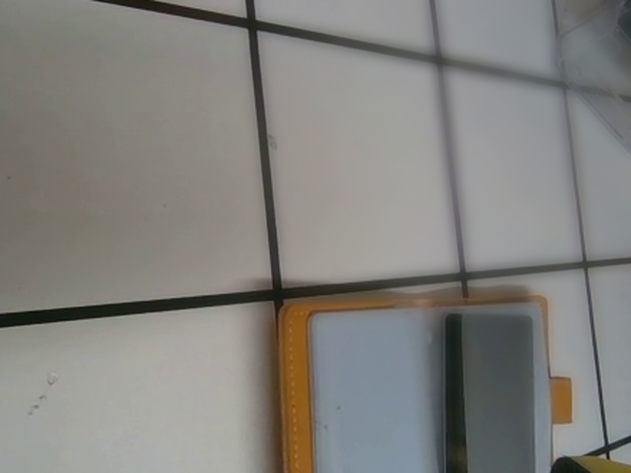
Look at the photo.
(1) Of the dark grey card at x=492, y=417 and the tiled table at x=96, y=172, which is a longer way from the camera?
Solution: The dark grey card
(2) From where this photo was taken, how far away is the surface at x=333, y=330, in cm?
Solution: 20.0 cm
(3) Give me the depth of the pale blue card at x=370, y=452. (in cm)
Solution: 20.4 cm
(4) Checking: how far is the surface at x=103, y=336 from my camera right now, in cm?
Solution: 16.4 cm
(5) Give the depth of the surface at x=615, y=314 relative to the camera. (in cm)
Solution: 33.4 cm
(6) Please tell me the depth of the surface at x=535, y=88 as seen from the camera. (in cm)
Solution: 31.5 cm
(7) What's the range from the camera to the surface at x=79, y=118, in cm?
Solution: 17.0 cm
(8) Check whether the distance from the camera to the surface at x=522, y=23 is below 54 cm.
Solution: Yep
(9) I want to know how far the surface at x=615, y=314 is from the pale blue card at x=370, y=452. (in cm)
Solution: 20.1 cm
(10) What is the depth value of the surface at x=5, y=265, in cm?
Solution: 15.1 cm
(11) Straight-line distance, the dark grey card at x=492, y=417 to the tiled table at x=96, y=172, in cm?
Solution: 18.5 cm
